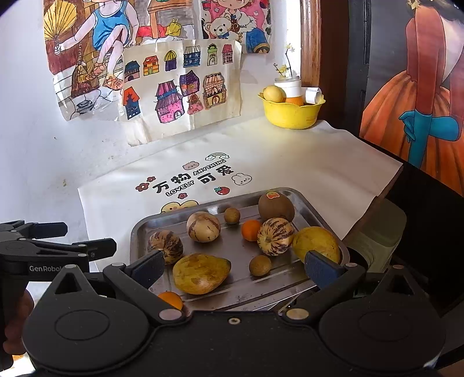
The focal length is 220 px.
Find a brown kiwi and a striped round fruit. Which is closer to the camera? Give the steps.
Brown kiwi: pixel (273, 204), depth ~ 32.6 cm
Striped round fruit: pixel (276, 232), depth ~ 28.6 cm
Depths: 28.6 < 32.6
Closer: striped round fruit
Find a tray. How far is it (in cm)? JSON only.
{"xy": [242, 291], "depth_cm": 26.7}
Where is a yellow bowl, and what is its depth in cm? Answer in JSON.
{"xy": [287, 115], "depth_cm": 59.2}
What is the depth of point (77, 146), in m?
0.423
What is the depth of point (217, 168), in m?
0.497
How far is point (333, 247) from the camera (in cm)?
25.1
